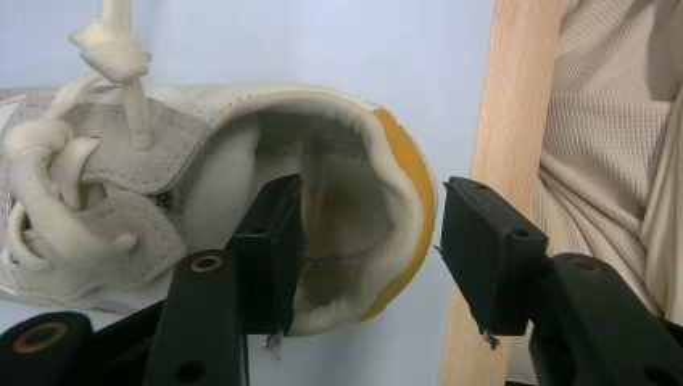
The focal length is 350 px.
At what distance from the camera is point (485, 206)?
0.083m

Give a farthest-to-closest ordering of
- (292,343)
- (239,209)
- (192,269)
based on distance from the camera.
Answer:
(292,343), (239,209), (192,269)

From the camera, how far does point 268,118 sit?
10.1 centimetres

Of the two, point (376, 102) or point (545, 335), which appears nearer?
point (545, 335)

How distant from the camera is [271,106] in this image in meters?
0.091

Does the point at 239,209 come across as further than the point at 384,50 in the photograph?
No

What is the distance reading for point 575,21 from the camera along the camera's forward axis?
0.740ft

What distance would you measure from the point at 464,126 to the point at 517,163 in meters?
0.042

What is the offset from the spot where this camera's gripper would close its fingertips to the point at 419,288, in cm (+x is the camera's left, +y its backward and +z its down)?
(-2.2, -3.0, 3.2)

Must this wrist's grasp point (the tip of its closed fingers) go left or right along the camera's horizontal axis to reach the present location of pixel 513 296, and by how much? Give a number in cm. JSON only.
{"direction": "right", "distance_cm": 2.7}

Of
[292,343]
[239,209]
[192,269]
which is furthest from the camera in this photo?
[292,343]

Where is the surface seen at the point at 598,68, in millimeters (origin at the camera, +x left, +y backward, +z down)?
(-157, -212, -77)

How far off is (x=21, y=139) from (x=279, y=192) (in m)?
0.056

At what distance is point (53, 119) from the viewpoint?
0.258 feet

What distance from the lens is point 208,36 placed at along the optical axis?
0.453ft

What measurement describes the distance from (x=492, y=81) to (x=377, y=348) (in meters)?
0.131

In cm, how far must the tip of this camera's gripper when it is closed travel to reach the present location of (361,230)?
1.7

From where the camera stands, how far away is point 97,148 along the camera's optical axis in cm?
8.2

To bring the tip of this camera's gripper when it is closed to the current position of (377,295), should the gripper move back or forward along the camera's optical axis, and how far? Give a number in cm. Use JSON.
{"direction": "back", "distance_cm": 3.2}

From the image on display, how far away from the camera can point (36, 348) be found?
0.163ft

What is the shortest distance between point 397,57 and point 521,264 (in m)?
0.101

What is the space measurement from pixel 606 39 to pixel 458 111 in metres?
0.157

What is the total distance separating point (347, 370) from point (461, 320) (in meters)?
0.052

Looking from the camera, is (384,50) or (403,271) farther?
(384,50)

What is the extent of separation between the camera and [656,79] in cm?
20.7

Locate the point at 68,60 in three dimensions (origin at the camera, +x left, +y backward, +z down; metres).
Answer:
(0.106, -0.135, -0.052)

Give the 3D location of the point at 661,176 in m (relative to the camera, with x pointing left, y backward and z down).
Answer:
(-0.174, -0.189, -0.009)
